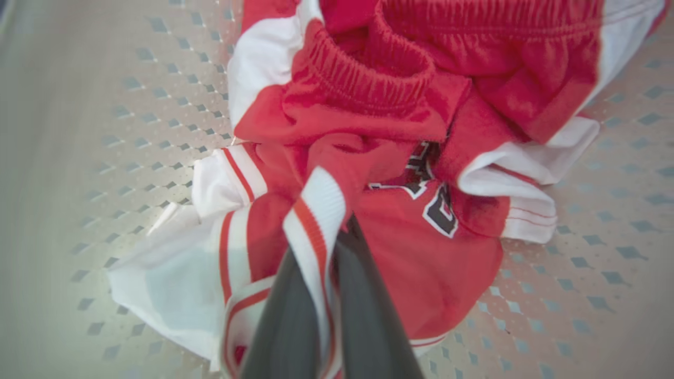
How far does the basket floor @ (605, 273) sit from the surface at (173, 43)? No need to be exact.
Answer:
roughly 216 millimetres
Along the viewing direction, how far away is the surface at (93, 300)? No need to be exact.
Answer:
roughly 121 millimetres
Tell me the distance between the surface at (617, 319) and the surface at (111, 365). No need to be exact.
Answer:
roughly 213 millimetres
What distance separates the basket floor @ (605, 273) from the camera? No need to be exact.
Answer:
roughly 98 millimetres
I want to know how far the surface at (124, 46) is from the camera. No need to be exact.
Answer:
roughly 101 millimetres
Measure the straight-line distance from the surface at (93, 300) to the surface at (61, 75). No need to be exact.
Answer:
roughly 106 millimetres
